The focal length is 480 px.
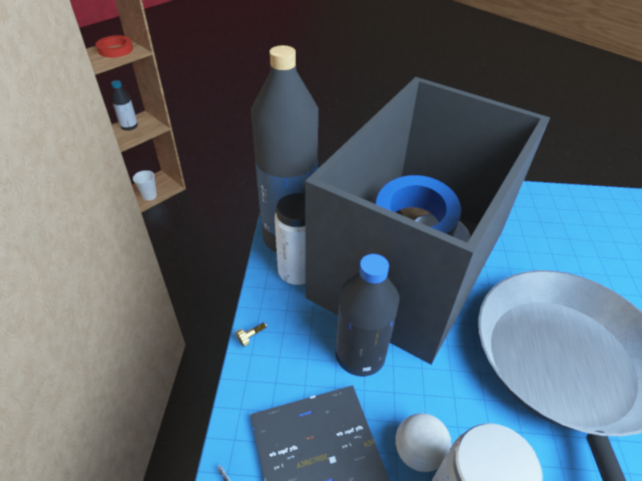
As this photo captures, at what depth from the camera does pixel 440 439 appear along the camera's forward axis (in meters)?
0.51

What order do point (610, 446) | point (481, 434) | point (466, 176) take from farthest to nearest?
point (466, 176)
point (610, 446)
point (481, 434)

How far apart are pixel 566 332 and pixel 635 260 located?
0.22 meters

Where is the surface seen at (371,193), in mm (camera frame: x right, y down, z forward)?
(79, -73, 741)

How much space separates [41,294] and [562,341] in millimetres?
758

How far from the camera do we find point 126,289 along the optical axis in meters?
1.01

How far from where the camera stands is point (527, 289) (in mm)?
696

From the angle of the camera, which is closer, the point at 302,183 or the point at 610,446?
the point at 610,446

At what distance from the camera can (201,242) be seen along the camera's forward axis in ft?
5.74

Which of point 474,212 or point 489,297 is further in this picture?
point 474,212

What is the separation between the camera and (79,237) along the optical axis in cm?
81.5

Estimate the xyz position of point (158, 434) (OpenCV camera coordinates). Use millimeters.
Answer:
(-428, 513, 1263)

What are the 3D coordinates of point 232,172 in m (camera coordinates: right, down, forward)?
(-0.377, -0.288, 2.037)

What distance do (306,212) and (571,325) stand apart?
0.41 m

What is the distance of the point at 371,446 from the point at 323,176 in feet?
1.03

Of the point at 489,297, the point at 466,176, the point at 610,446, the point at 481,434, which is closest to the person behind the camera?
the point at 481,434

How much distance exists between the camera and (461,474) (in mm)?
407

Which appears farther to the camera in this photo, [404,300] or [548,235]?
[548,235]

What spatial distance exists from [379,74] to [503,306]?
7.357ft

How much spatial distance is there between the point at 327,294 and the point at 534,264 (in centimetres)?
34.6

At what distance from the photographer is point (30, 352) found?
0.70m

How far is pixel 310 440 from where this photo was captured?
0.55 meters

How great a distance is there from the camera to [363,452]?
543mm
